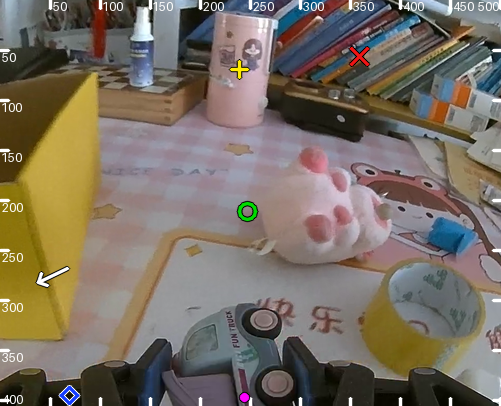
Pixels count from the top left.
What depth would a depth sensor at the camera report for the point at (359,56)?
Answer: It's roughly 65 cm from the lens.
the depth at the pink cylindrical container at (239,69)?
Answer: Somewhere near 50 cm.
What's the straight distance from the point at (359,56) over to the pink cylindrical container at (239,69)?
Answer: Estimated: 27 cm.
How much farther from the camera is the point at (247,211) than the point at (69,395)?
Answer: It's 29 cm farther away.
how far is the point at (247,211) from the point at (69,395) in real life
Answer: I get 29 cm.
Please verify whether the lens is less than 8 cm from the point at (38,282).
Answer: No.
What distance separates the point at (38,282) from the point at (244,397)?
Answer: Looks like 14 cm.
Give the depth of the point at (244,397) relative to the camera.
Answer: I'd estimate 11 cm.
